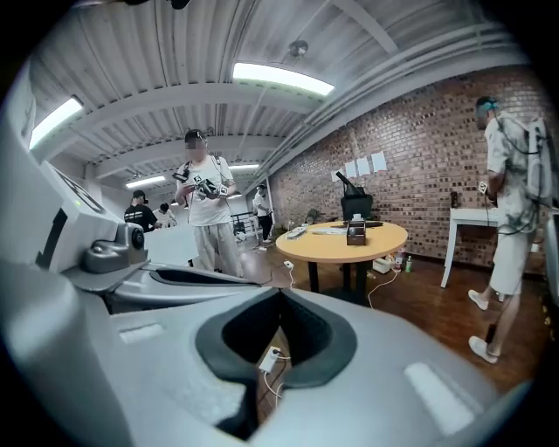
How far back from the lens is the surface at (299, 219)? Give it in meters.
4.121 m.

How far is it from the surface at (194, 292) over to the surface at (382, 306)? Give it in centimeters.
153.8 cm.

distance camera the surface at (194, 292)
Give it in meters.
0.069 m.

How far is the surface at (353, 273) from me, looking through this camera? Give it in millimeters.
1552 mm.

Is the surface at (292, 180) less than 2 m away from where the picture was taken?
No.

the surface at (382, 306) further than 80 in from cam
No.

